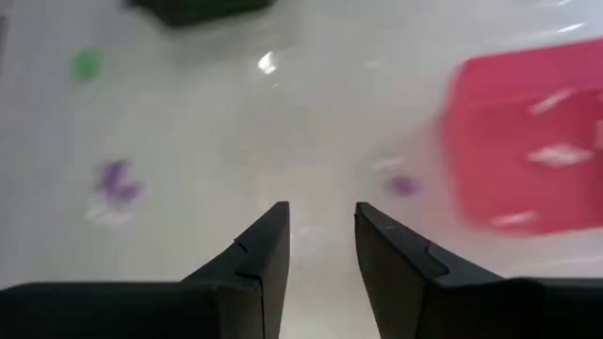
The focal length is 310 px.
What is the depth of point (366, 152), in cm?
27.6
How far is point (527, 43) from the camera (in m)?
0.284
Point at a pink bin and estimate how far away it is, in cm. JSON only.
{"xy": [522, 121], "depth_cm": 26.2}
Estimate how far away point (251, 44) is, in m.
0.324
